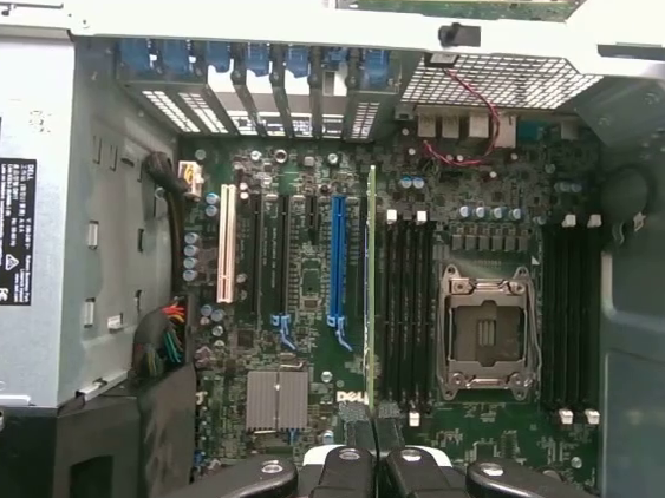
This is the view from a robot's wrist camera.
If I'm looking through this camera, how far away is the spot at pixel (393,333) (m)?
0.350 m
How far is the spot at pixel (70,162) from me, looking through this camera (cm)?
21.0 cm
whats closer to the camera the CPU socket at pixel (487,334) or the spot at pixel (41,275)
the spot at pixel (41,275)
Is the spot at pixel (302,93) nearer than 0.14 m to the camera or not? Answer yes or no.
no
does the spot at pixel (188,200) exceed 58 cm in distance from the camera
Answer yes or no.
no
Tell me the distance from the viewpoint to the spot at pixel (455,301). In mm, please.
346 mm
